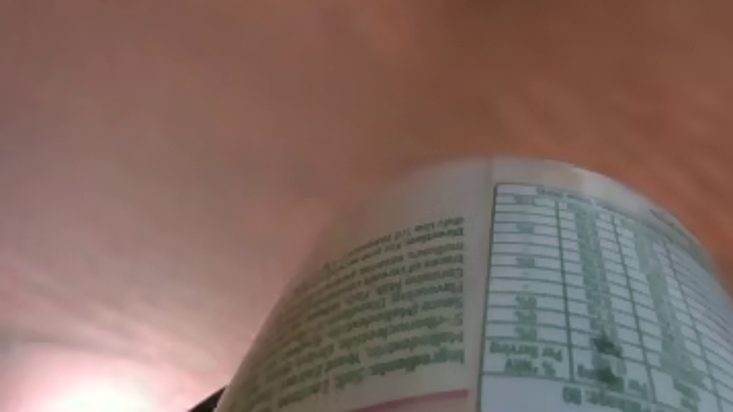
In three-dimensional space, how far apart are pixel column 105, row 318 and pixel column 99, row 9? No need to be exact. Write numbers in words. fourteen centimetres
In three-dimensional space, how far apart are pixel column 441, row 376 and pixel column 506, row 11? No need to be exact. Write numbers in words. thirty centimetres
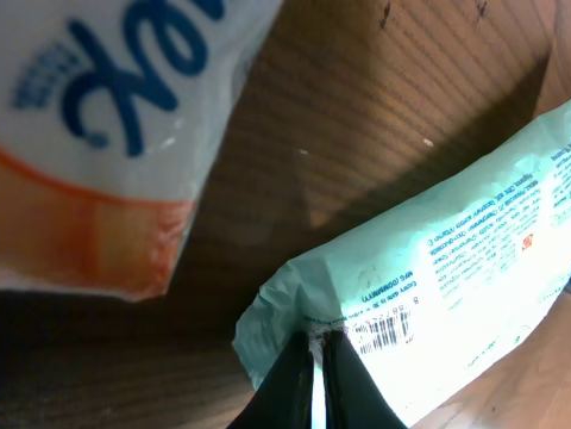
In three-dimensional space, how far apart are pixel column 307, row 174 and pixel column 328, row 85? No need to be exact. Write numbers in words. two centimetres
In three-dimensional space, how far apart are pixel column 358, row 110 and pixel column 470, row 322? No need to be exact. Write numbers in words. eight centimetres
